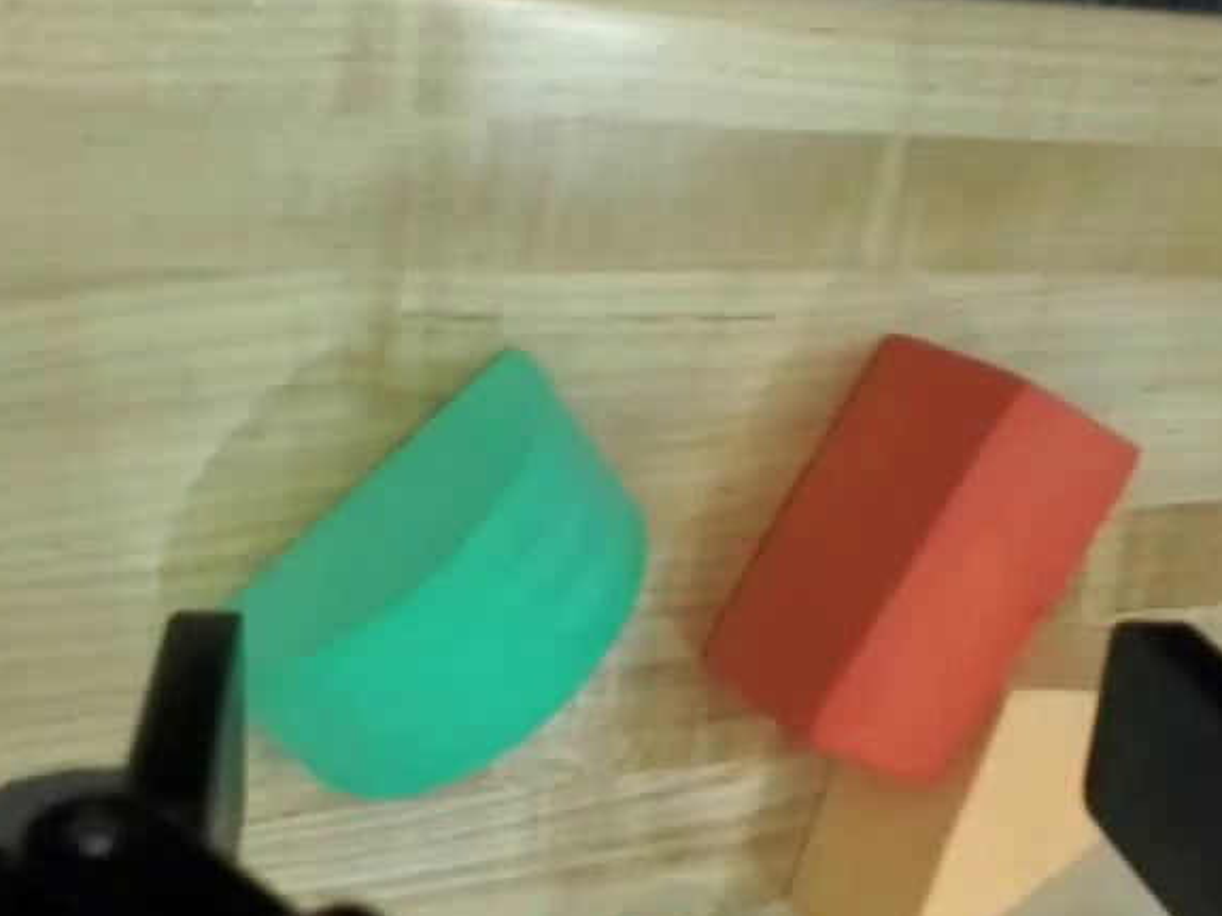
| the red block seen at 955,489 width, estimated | 52 millimeters. |
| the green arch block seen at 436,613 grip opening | 52 millimeters. |
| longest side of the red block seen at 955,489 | 77 millimeters. |
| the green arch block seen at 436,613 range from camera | 249 millimeters. |
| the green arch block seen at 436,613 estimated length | 74 millimeters. |
